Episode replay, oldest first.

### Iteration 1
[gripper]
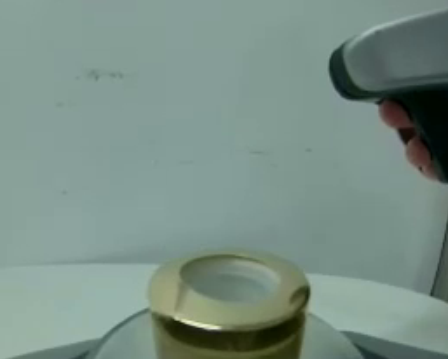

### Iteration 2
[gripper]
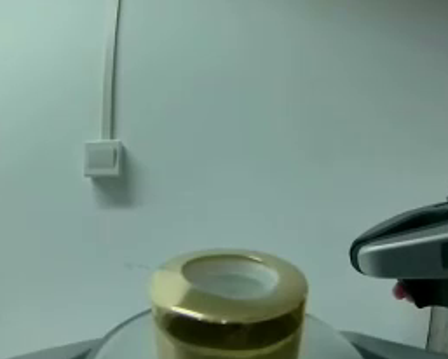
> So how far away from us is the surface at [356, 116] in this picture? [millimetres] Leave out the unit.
752
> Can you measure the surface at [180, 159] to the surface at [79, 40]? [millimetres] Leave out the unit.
470
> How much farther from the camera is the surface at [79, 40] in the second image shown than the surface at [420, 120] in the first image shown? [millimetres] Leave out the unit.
557
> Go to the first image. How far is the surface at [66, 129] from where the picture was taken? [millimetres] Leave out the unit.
398
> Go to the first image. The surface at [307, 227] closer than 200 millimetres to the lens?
No.
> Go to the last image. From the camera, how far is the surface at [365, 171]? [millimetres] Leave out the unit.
731
